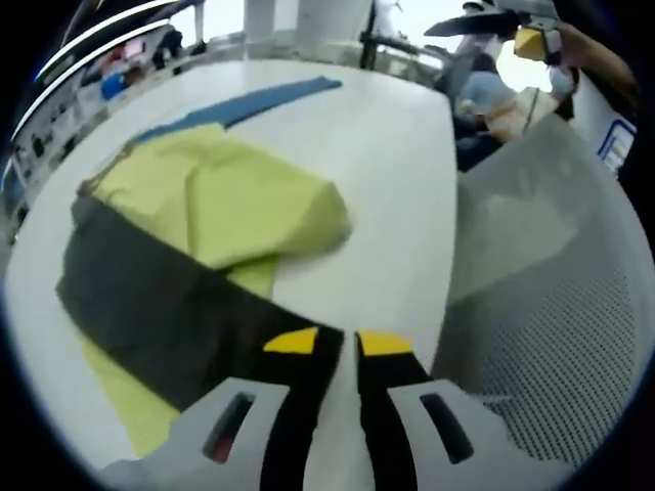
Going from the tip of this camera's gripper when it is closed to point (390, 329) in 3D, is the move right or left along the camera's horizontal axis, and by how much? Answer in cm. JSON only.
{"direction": "right", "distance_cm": 3.8}

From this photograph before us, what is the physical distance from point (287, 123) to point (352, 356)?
0.942 ft

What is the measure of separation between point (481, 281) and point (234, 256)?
8.08 inches

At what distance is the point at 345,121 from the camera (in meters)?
0.284

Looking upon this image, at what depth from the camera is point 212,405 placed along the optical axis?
4.6 centimetres

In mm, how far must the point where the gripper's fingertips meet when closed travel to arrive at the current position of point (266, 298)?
44

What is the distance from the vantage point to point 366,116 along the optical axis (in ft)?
0.998

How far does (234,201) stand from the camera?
164mm

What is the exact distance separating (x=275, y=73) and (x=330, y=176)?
504 mm

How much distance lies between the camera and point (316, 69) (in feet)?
1.654

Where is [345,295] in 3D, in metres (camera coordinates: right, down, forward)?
(0.007, 0.037, 0.141)

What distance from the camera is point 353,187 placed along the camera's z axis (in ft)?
0.656

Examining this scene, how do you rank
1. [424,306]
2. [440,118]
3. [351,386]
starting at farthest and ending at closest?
[440,118] → [424,306] → [351,386]

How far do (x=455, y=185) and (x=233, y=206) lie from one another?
236 millimetres

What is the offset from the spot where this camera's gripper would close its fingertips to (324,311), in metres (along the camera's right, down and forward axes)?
(-0.004, -0.005, 0.009)

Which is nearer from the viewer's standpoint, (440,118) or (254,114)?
(254,114)

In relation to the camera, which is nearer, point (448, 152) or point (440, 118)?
point (448, 152)

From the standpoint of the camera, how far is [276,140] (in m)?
0.239

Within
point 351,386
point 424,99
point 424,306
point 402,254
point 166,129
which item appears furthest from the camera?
point 424,99

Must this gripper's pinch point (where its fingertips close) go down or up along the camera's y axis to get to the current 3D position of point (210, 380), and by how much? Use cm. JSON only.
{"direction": "down", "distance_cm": 2.8}

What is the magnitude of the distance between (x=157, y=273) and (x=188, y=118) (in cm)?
31.6

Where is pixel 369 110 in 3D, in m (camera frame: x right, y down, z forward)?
(0.058, -0.216, 0.319)

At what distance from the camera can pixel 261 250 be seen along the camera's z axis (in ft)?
0.437

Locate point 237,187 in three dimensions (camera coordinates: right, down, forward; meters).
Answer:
(-0.085, -0.045, 0.173)

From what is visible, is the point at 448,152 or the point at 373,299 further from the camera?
the point at 448,152

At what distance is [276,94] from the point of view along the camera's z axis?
33.7 cm

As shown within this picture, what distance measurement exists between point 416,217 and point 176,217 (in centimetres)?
21.1
